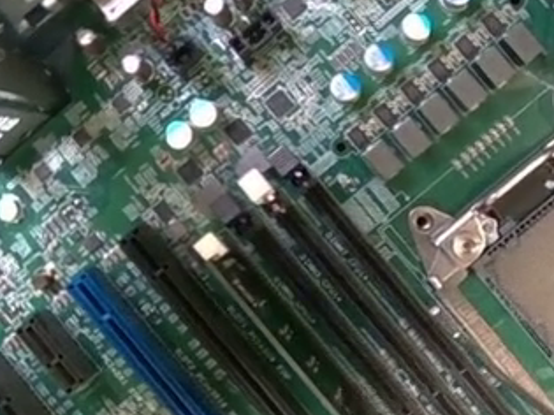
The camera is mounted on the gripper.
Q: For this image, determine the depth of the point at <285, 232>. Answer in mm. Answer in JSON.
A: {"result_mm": 207}
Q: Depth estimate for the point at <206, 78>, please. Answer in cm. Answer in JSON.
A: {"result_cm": 20.7}
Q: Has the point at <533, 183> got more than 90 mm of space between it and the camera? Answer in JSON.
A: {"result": true}
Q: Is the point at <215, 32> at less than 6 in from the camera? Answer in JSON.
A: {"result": false}
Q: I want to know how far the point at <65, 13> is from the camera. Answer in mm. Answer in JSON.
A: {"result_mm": 201}
